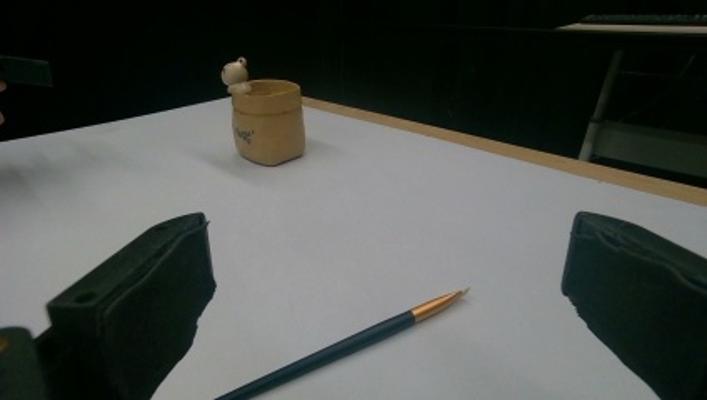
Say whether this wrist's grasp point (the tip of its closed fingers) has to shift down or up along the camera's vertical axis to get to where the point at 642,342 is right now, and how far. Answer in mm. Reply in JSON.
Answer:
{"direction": "down", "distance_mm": 19}

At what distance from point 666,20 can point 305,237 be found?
141.1cm

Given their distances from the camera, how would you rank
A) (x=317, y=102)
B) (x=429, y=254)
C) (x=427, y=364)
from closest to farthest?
(x=427, y=364) < (x=429, y=254) < (x=317, y=102)

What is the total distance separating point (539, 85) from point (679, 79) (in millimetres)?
493

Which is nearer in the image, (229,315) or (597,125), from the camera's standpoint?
(229,315)

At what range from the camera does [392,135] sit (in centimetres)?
48.5

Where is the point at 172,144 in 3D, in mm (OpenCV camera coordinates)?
(-230, -71, 461)

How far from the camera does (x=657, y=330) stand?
6.1cm

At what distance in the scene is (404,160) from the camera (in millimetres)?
408

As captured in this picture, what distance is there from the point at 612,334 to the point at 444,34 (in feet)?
4.472

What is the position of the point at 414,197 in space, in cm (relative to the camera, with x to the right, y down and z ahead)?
(5.6, -0.2, 33.2)

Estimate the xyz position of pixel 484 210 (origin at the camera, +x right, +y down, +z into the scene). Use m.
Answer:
(0.113, 0.010, 0.311)

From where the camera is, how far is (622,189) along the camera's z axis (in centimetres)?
34.6

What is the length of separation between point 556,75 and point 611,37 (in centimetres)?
80.2

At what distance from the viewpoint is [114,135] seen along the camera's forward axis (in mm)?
492

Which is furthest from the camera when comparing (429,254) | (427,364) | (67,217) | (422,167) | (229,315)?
(422,167)

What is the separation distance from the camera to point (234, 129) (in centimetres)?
40.0

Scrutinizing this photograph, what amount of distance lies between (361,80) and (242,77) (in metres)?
1.342

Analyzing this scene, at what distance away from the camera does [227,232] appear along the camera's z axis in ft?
0.934

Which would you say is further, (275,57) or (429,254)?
(275,57)

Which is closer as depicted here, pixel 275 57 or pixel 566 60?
pixel 275 57

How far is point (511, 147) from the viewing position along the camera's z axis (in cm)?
49.6

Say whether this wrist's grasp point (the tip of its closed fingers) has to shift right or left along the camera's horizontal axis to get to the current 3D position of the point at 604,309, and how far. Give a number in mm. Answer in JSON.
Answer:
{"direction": "right", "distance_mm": 41}

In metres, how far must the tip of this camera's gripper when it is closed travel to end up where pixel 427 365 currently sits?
0.104

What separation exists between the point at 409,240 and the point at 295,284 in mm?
92

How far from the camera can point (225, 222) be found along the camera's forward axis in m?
0.296

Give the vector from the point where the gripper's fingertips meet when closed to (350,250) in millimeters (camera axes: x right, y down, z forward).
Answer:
(-10, 30, 149)
